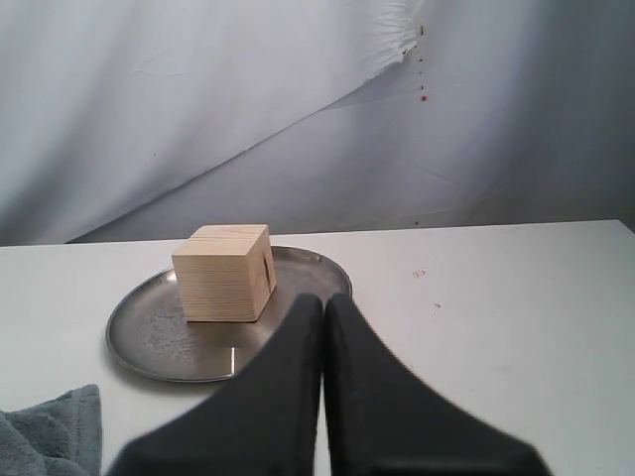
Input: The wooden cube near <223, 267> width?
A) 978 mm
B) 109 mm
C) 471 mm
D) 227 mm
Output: B
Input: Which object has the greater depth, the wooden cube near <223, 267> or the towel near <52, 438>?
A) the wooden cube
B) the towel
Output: A
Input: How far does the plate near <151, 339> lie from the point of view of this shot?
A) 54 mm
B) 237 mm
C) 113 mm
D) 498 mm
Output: D
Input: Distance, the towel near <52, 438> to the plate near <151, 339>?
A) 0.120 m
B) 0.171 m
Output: B
